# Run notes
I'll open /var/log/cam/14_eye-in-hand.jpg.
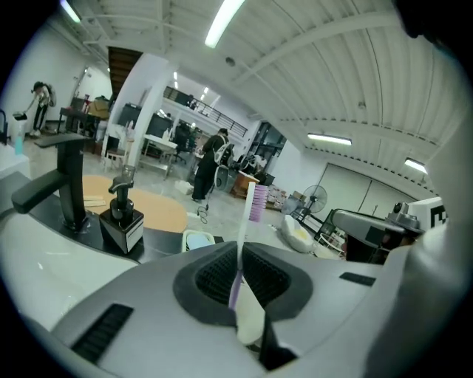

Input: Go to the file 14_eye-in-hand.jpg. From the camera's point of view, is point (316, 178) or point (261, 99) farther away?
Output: point (316, 178)
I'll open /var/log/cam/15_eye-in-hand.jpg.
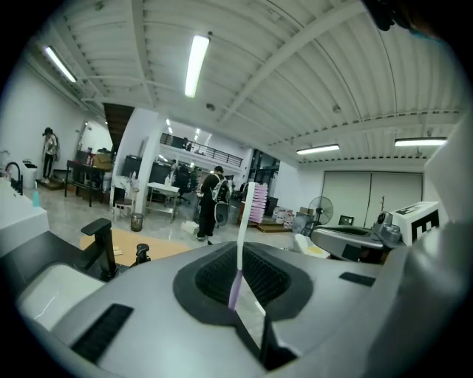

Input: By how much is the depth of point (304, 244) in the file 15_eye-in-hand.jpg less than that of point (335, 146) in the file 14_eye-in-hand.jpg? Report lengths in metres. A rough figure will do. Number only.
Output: 0.8
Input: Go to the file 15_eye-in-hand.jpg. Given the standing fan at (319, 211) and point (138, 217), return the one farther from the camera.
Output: standing fan at (319, 211)
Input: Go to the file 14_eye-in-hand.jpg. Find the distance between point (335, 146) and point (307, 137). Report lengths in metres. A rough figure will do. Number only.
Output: 1.0
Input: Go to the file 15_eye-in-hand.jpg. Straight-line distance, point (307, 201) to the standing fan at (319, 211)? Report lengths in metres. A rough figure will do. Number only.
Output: 1.5
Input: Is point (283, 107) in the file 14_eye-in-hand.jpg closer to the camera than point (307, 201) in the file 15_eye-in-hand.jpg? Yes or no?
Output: yes
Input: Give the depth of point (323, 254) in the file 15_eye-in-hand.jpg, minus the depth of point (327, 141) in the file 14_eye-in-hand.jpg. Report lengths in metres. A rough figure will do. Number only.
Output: -1.2
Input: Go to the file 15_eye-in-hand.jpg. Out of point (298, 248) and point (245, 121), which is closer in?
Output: point (298, 248)
